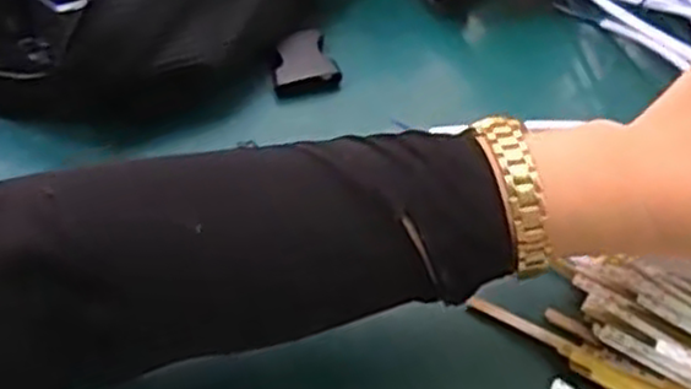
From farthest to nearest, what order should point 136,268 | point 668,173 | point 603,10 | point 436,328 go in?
point 603,10, point 436,328, point 668,173, point 136,268

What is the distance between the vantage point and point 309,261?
12.35 inches

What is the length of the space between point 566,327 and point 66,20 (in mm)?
277

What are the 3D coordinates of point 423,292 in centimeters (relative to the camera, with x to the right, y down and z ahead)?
(2.9, 3.6, 33.4)

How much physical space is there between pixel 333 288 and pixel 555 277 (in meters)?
0.146

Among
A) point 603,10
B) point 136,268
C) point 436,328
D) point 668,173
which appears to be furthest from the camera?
point 603,10

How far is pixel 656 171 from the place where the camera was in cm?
33.5

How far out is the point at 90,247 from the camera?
0.284m

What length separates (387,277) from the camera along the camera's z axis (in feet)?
1.054

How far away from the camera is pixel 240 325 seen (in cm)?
32.0

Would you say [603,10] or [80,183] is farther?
[603,10]

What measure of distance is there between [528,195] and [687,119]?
0.076m

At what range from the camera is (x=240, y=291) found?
1.023 feet

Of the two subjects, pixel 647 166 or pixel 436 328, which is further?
pixel 436 328

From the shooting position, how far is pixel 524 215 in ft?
1.066

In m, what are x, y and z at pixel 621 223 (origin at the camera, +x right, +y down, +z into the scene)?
(0.103, 0.010, 0.334)

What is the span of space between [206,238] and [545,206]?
125 millimetres

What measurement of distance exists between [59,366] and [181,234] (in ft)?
0.196

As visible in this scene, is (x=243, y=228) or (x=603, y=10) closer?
(x=243, y=228)

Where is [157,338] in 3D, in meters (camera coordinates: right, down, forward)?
(-0.067, 0.050, 0.308)

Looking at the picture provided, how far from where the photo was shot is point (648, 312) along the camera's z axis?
15.37 inches

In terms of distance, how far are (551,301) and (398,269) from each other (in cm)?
13.2

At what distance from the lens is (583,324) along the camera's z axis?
1.344 feet
